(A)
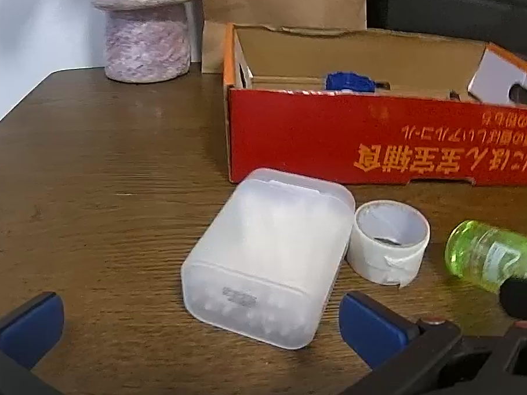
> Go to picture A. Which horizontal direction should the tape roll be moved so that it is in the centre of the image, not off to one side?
left
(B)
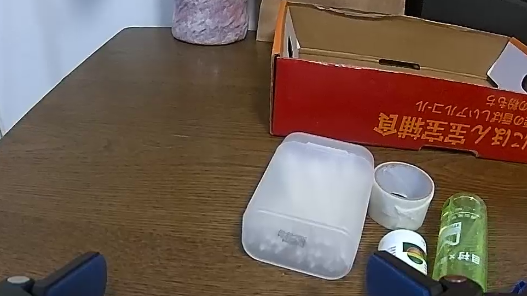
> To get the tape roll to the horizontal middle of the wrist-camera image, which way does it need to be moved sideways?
left
